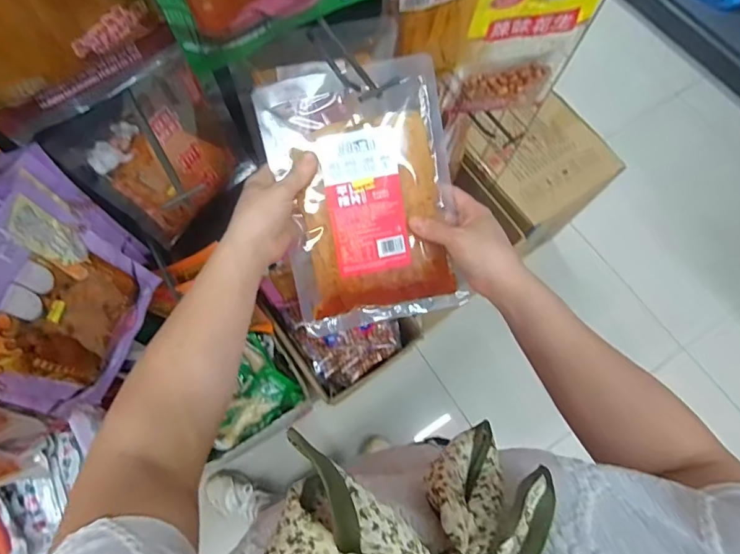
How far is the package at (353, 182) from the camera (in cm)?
47.4
